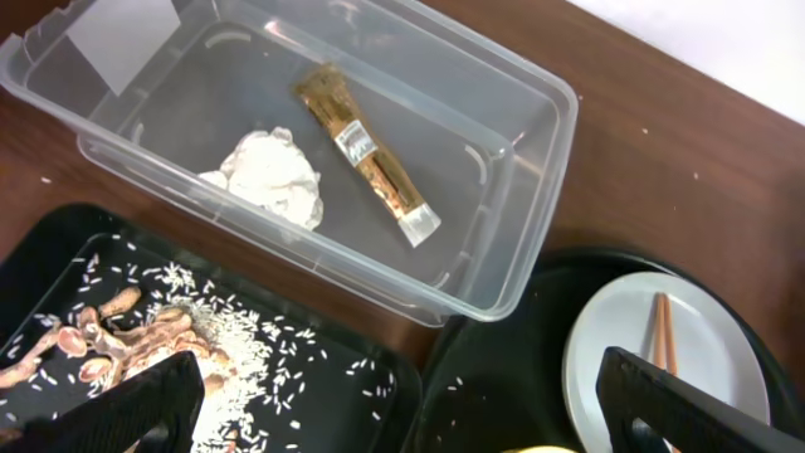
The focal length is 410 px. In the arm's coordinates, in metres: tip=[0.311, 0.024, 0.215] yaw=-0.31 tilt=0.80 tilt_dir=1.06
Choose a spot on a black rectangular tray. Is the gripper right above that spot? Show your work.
Black rectangular tray: pixel (79, 232)
Spot straight below the gripper: (340, 365)
Error right in the image ≈ -0.186 m
Error up in the image ≈ 0.085 m
Image right, in the arm's axes = (cos(yaw), sin(yaw)) = (cos(-0.31), sin(-0.31)) = (0.952, -0.305)
Image up, in the arm's axes = (-sin(yaw), cos(yaw)) = (0.305, 0.952)
Move = error right * image right + error up * image up = -0.186 * (0.952, -0.305) + 0.085 * (0.305, 0.952) = (-0.151, 0.138) m
New position = tip + move = (0.311, 0.024) + (-0.151, 0.138) = (0.160, 0.162) m
Length of the move = sqrt((-0.151)^2 + 0.138^2) = 0.205 m
Lined up (within 0.02 m)? 0.205 >= 0.02, so no
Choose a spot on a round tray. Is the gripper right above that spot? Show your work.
Round tray: pixel (493, 413)
Spot straight below the gripper: (340, 365)
Error right in the image ≈ 0.121 m
Error up in the image ≈ -0.034 m
Image right, in the arm's axes = (cos(yaw), sin(yaw)) = (cos(-0.31), sin(-0.31)) = (0.952, -0.305)
Image up, in the arm's axes = (-sin(yaw), cos(yaw)) = (0.305, 0.952)
Move = error right * image right + error up * image up = 0.121 * (0.952, -0.305) + (-0.034) * (0.305, 0.952) = (0.105, -0.069) m
New position = tip + move = (0.311, 0.024) + (0.105, -0.069) = (0.416, -0.045) m
Length of the move = sqrt(0.105^2 + (-0.069)^2) = 0.126 m
Lined up (within 0.02 m)? 0.126 >= 0.02, so no
